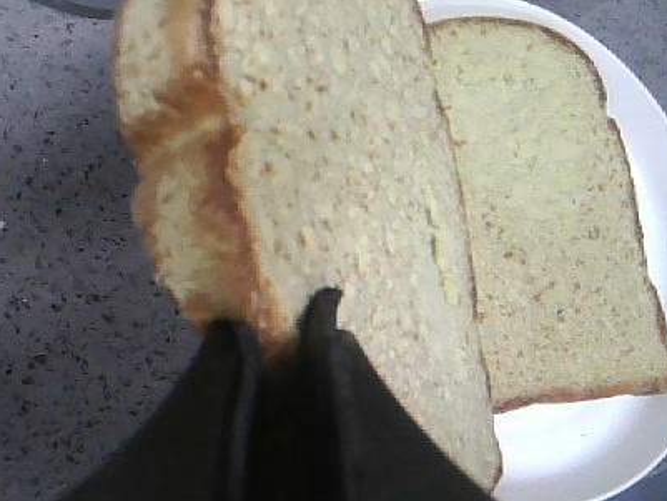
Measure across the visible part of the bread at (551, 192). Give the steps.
Actual span ≈ 13.9 cm
Edge pixels: (522, 21), (587, 399)
Apparent span = √((587 − 522)² + (399 − 21)²) = 384 px
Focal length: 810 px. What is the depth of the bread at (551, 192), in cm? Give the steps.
Depth = focal length × actual span ÷ apparent span = 810 × 13.9 ÷ 384 = 29.3 cm
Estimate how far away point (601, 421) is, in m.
0.293
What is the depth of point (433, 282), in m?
0.154
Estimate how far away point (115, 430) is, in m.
0.237
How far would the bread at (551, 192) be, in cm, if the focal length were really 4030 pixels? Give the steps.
Depth = focal length × actual span ÷ apparent span = 4030 × 13.9 ÷ 384 = 145.9 cm
